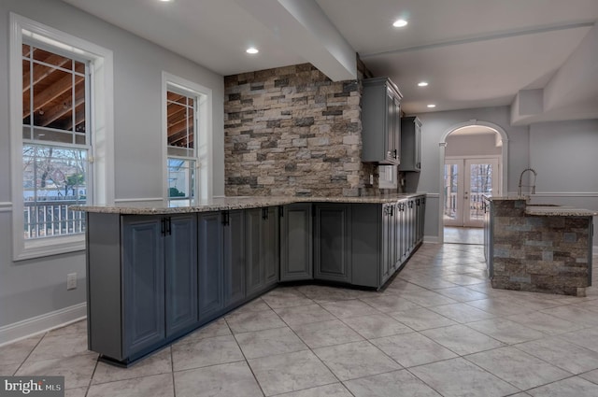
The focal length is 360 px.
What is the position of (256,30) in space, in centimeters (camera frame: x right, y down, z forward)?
(-42, -164, 354)

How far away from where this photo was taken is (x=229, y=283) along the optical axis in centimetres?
298

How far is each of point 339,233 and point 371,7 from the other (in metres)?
2.16

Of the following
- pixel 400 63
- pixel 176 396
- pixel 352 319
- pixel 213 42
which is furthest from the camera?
pixel 400 63

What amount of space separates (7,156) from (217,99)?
106 inches

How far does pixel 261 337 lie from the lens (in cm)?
261

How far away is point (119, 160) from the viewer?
135 inches

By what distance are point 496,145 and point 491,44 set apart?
6.78 meters

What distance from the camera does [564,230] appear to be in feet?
12.0

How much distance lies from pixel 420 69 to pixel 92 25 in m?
3.78

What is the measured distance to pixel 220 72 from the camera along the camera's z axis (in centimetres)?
483

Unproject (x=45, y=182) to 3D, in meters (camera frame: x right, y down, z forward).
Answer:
(-2.07, -0.13, 2.96)

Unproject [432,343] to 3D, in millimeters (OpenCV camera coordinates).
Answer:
(926, 1008, 2523)

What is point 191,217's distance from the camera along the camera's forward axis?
2.55m

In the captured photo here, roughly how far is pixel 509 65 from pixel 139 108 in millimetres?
4481

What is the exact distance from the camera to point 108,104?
3.34 metres

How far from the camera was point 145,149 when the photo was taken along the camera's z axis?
147 inches

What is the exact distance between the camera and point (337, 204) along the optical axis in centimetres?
385

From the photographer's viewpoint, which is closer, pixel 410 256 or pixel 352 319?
pixel 352 319

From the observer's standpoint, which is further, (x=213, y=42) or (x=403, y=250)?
(x=403, y=250)

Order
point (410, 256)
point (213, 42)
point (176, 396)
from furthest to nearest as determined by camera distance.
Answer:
point (410, 256) > point (213, 42) > point (176, 396)

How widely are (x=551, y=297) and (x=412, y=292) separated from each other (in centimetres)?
135

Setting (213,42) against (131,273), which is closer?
(131,273)
